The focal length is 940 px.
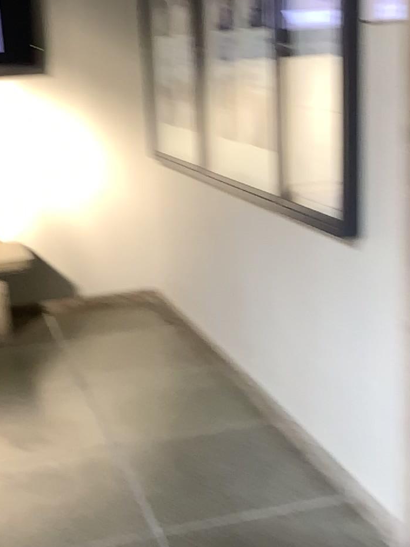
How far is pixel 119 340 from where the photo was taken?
4.82m

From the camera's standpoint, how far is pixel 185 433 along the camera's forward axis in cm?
370

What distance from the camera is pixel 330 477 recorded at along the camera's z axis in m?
3.26

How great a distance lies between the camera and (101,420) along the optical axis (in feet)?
12.7

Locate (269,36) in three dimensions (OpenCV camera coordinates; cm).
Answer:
(22, -83, 334)

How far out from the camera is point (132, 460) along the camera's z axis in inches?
137

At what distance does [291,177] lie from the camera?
331 cm

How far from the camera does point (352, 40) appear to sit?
2772 millimetres

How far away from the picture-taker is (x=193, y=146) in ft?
14.5

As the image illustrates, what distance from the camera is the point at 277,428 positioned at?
3695mm

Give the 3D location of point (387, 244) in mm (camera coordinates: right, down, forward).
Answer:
(521, -84, 2725)
